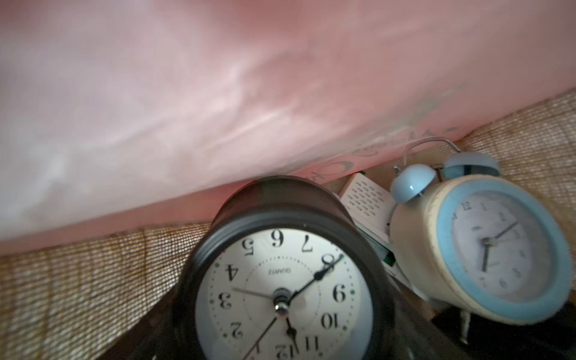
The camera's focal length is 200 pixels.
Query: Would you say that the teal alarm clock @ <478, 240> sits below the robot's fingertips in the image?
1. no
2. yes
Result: 1.
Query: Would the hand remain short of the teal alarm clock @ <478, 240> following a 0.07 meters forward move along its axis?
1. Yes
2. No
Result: 2.
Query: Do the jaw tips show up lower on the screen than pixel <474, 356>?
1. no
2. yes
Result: 1.
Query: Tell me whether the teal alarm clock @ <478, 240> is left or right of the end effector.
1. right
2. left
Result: 1.
